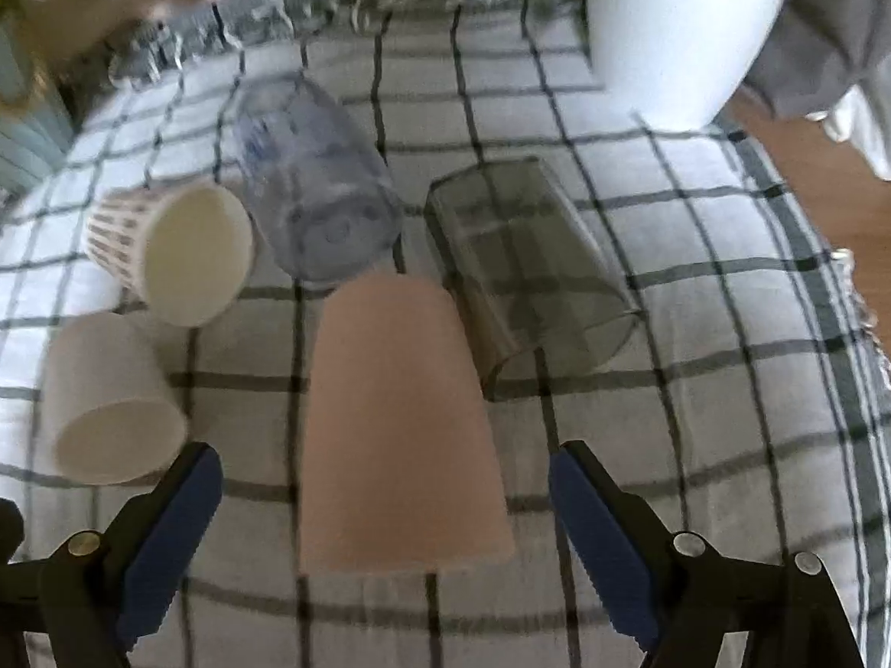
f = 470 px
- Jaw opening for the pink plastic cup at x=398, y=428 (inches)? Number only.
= 2.5
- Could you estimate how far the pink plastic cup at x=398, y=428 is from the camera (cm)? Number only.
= 14.3
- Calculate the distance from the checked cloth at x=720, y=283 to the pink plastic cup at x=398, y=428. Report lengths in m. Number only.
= 0.202
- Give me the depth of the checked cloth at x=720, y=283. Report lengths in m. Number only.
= 0.212
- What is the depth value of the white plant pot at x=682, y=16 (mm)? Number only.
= 187
